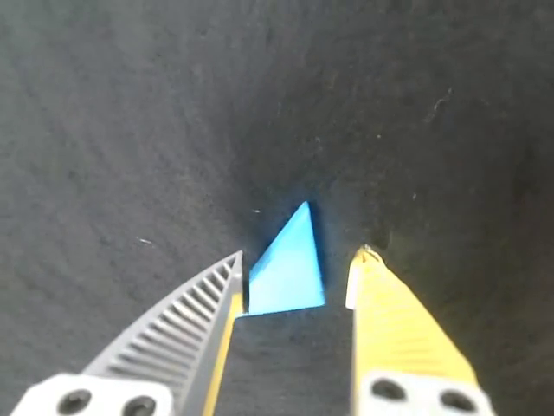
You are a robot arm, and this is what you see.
Between pixel (90, 292) and pixel (397, 50), the greater distance from the camera belongs to pixel (90, 292).
The camera depth at pixel (371, 64) is 0.108 m.
A string stretched from pixel (400, 220) to pixel (532, 224) would measure 0.038 m.
A string stretched from pixel (376, 147) to pixel (371, 64) would measure 0.023 m.
The depth of pixel (376, 147) is 0.114 m.
Seen from the camera, pixel (532, 224) lies at a depth of 0.118 m.
